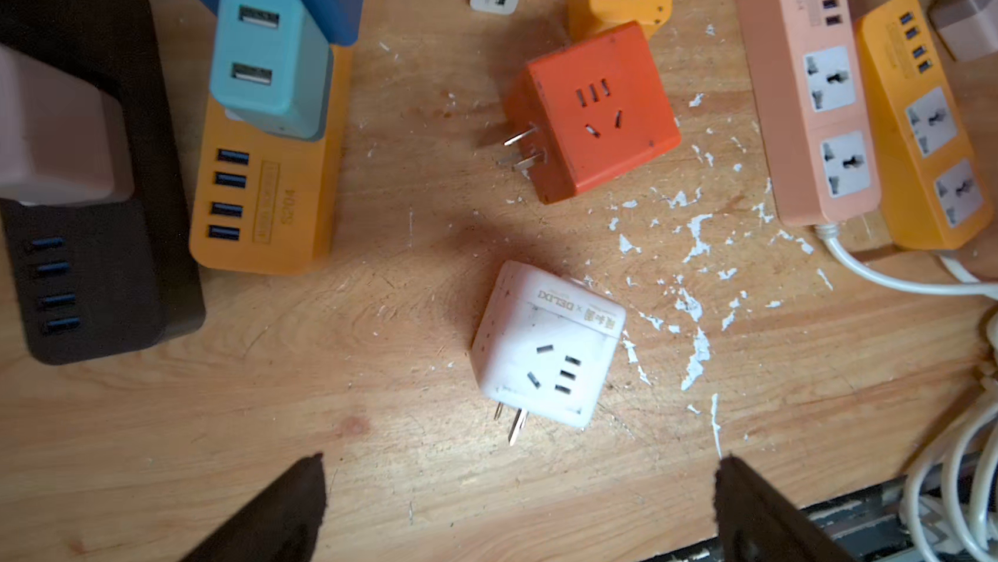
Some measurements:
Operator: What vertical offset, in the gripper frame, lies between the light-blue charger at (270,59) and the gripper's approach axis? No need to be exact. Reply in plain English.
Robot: Shift 82 mm up to line up.
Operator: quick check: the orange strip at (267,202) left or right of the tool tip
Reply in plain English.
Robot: Left for the orange strip at (267,202).
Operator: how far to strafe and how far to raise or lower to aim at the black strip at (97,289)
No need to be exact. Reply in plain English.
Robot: You'd go 173 mm to the left and 1 mm up.
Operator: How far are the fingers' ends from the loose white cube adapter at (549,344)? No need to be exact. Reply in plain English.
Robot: 84 mm away.
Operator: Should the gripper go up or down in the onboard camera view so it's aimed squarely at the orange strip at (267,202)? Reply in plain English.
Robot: Shift up, then it points at the orange strip at (267,202).
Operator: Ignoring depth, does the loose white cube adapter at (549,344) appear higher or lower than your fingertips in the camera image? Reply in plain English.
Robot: The loose white cube adapter at (549,344) is higher in the camera image.
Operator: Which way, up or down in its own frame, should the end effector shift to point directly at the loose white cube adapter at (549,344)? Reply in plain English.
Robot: To aim directly at the loose white cube adapter at (549,344), the end effector must shift, in its own frame, down.
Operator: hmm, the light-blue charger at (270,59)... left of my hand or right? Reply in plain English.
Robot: Left, judging by the image.
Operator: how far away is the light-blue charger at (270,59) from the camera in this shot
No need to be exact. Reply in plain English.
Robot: I'd say 134 mm.
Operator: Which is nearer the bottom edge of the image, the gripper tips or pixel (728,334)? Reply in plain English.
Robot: The gripper tips are nearer the bottom of the image than pixel (728,334).
